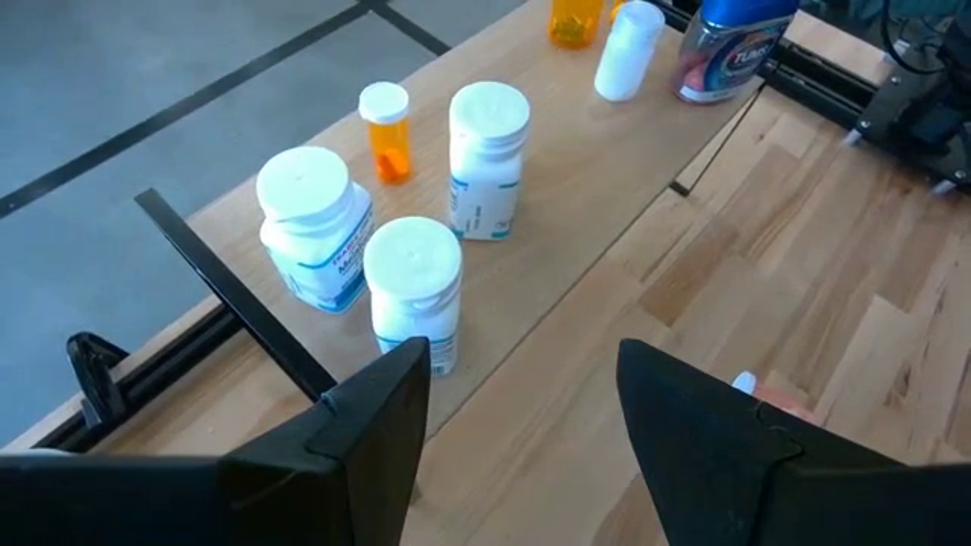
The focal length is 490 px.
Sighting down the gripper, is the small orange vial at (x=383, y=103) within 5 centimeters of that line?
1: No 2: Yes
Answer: 1
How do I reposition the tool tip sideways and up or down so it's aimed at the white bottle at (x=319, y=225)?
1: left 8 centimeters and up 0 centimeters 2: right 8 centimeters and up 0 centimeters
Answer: 1
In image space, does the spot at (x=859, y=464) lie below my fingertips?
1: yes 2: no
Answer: 1
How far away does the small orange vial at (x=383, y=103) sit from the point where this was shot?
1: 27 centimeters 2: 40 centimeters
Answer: 1
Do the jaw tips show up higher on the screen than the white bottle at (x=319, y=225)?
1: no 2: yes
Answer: 1
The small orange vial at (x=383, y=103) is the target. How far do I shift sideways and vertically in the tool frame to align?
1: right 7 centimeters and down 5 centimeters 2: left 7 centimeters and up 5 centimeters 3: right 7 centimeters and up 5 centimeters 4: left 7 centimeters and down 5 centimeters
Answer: 2
